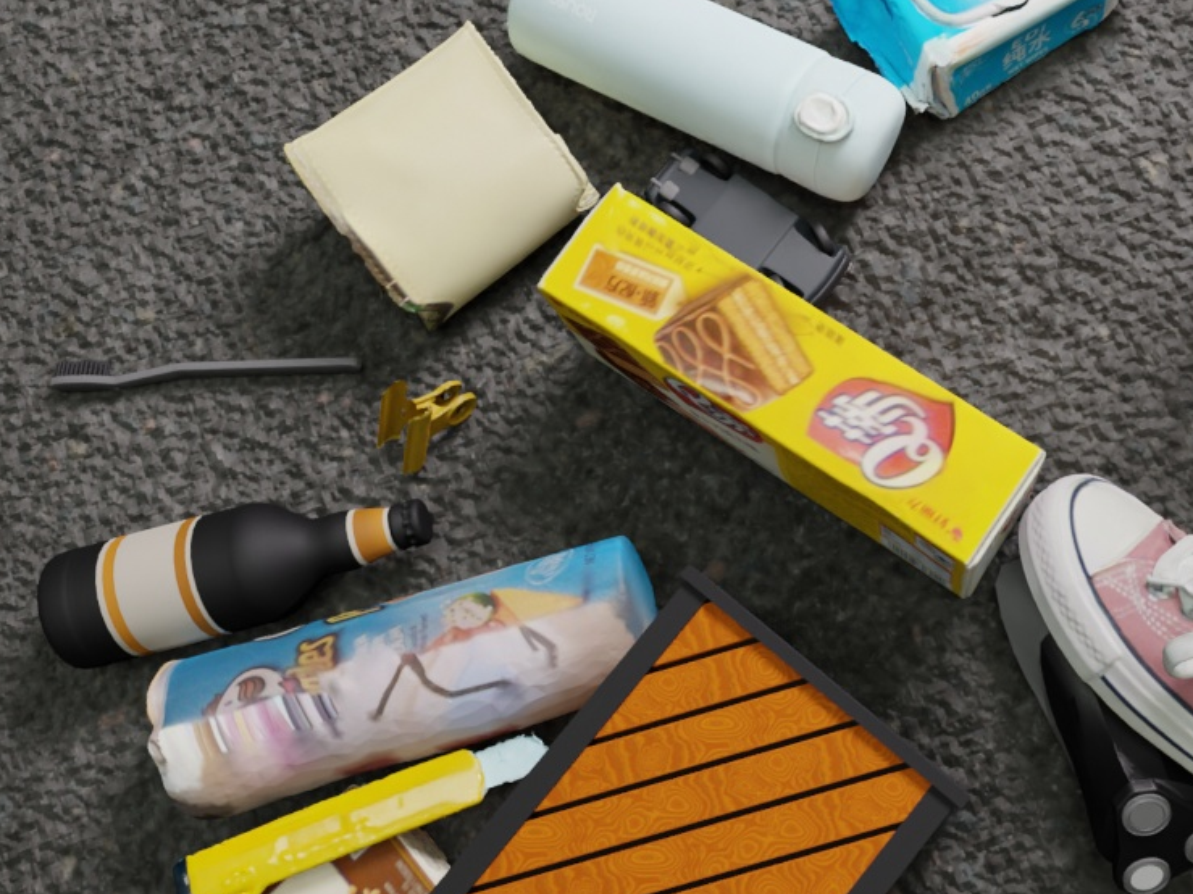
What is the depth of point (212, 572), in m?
0.688
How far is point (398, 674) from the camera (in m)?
0.648
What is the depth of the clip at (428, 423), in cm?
73.6
